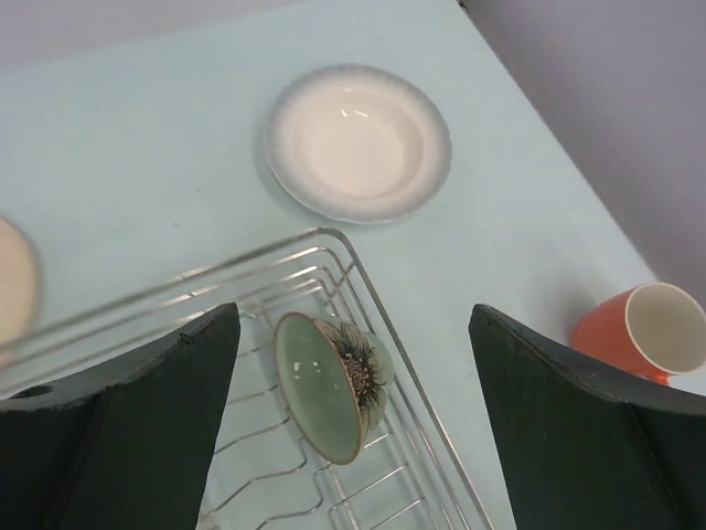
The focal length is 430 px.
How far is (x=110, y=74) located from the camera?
508 millimetres

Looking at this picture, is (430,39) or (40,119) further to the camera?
(430,39)

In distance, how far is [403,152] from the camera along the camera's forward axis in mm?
511

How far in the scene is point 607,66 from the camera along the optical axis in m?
0.520

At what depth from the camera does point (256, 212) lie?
469mm

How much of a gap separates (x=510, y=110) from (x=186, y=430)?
22.89 inches

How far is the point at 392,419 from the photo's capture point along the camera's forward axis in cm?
41.1

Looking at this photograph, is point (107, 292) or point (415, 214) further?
point (415, 214)

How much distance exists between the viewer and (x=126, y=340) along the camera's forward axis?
404 mm

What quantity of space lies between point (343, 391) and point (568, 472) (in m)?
0.220

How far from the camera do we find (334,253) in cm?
46.1

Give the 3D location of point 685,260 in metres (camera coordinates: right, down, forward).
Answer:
(0.405, -0.010, 0.527)

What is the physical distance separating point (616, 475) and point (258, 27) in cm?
63.2

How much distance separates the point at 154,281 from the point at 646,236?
599 millimetres

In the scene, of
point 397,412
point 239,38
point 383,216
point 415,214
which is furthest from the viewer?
point 239,38

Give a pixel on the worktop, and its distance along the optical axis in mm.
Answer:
[145,145], 481 mm

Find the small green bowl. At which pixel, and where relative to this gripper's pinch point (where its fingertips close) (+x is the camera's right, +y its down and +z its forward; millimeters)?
(332, 401), offset (-17, 79, 163)

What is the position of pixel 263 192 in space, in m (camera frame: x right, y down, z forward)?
(-0.106, -0.084, 0.479)

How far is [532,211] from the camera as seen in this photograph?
20.44 inches
